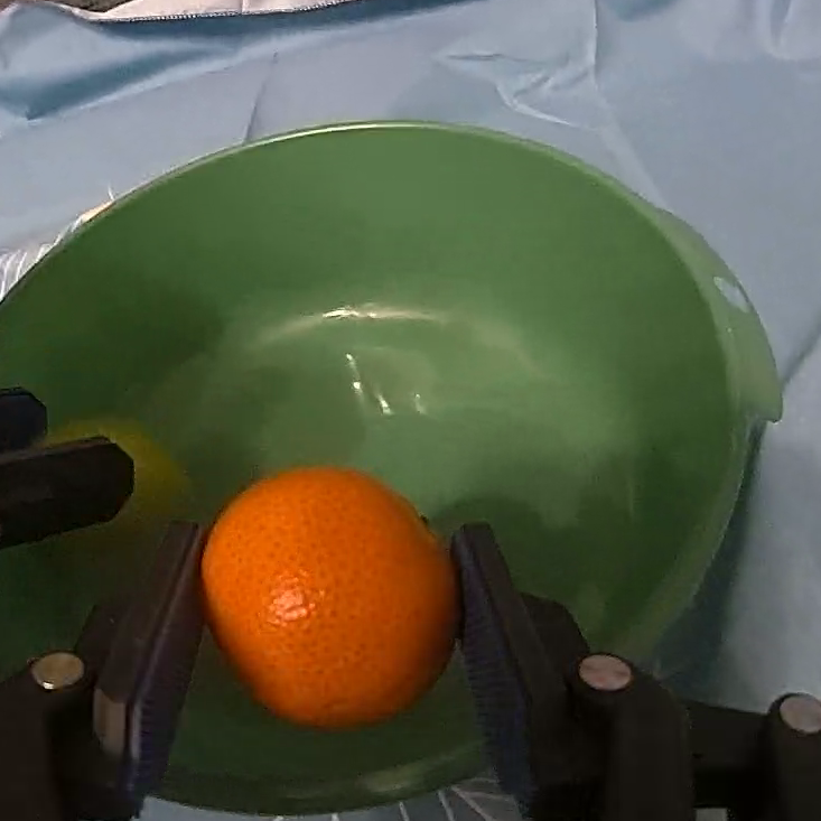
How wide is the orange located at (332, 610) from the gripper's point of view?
39 mm
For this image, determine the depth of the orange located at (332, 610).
93 mm
